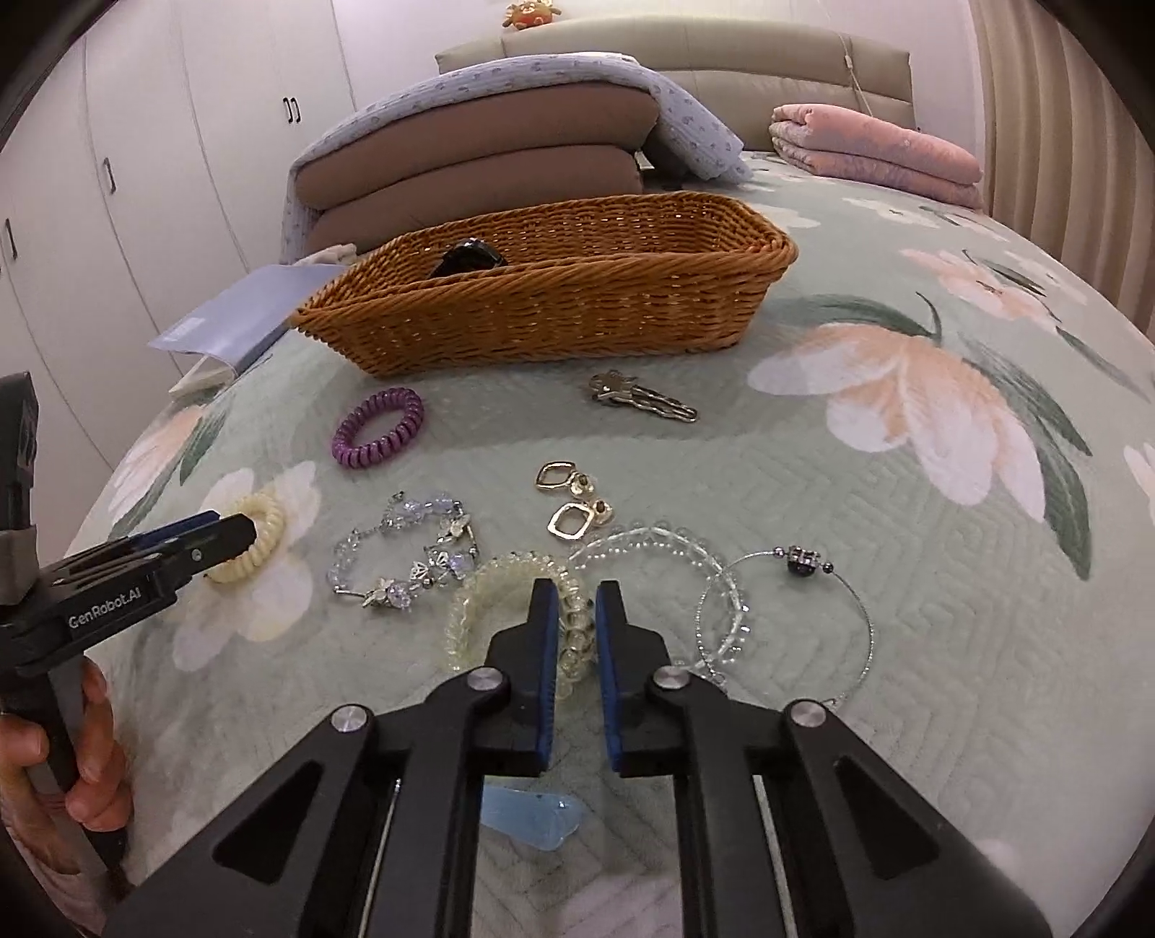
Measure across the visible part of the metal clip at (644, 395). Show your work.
Real span ≈ 4.7 cm
Edge pixels: (588, 382), (683, 404)
Span in the image = √((683 - 588)² + (404 - 382)²) = 98 px
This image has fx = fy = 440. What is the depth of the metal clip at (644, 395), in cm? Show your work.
Distance = focal length · real span / span in the image = 440 · 4.7 / 98 = 21.1 cm
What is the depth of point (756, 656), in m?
0.116
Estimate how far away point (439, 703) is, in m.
0.071
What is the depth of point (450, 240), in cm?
33.4
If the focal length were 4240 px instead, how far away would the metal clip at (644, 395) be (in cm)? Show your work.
Distance = focal length · real span / span in the image = 4240 · 4.7 / 98 = 203.3 cm
